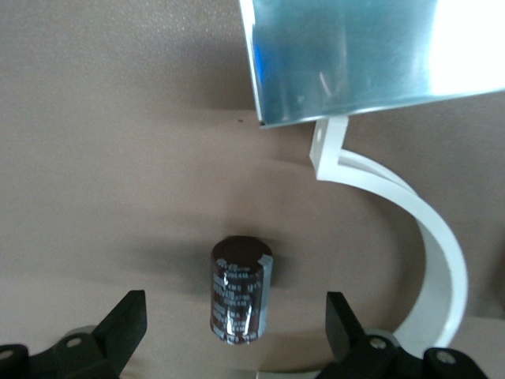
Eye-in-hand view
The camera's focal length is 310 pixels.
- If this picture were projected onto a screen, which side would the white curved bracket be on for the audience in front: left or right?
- Right.
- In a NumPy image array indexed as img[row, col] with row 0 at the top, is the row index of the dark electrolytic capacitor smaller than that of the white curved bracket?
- Yes.
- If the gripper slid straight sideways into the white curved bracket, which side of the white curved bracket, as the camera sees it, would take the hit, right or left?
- Left.
